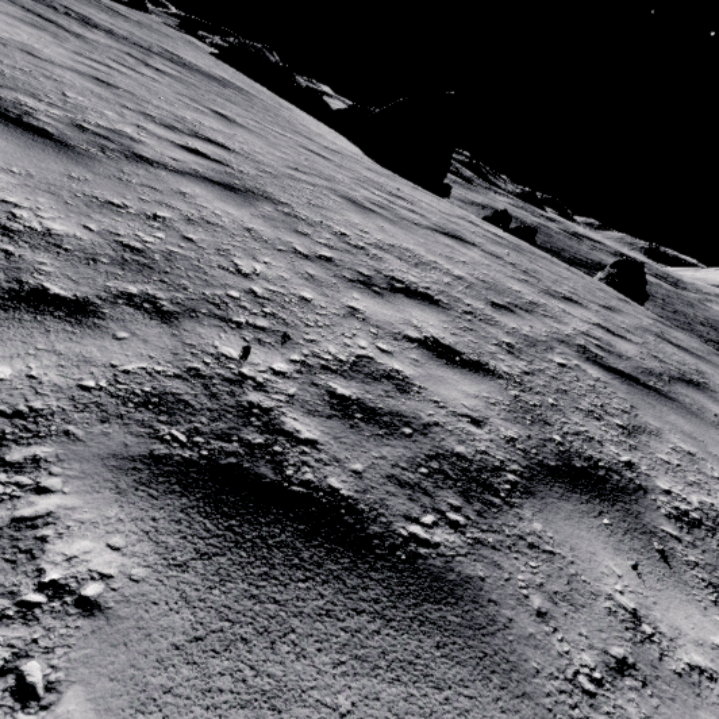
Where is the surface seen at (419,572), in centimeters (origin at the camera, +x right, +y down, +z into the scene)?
(20, 70, 140)

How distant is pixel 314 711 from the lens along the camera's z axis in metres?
0.96

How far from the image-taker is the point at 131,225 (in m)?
2.82

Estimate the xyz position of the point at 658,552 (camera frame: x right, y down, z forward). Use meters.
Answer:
(1.42, 0.91, 1.99)

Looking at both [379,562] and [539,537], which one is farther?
[539,537]

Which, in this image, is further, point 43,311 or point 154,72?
point 154,72

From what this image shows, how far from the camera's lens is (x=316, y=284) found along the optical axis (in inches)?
126

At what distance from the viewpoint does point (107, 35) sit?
1325 cm

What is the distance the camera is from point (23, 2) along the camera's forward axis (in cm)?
1177

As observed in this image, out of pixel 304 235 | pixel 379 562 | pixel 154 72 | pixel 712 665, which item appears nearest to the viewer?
pixel 379 562

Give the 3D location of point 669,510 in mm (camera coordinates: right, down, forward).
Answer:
(1758, 854, 2376)

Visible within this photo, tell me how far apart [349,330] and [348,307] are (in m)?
0.36

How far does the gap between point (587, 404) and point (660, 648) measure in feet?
6.56

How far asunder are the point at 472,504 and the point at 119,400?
1413 mm

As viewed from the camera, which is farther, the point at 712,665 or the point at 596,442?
the point at 596,442

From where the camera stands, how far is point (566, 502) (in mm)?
2060

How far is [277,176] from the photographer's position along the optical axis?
233 inches

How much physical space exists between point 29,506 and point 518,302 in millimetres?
5107

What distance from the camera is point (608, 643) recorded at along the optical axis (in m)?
1.44

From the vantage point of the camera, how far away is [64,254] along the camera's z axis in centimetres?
220

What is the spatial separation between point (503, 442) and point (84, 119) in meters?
5.06

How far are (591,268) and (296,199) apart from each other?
6438 centimetres

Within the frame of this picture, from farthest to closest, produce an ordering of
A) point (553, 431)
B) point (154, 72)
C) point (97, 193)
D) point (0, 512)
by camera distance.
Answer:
point (154, 72)
point (97, 193)
point (553, 431)
point (0, 512)
